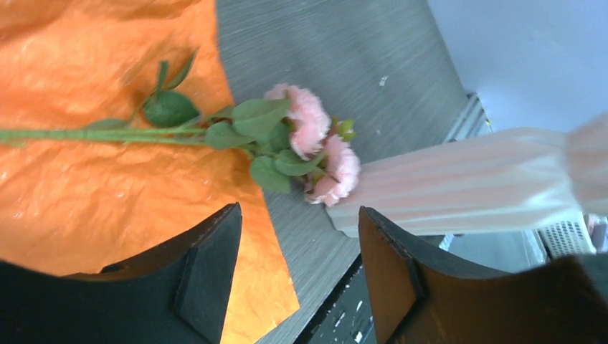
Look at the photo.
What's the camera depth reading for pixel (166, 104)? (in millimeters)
240mm
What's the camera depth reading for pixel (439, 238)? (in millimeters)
493mm
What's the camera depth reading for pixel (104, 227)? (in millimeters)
213mm
